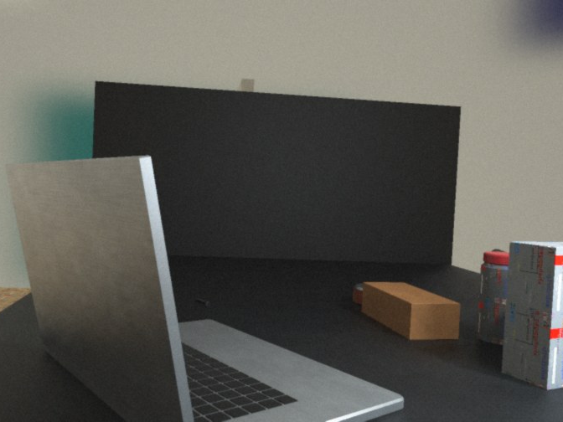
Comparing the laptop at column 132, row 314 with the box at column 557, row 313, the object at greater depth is the box.
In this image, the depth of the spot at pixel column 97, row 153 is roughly 5.2 feet.
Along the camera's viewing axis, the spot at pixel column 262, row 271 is 4.6 feet out.
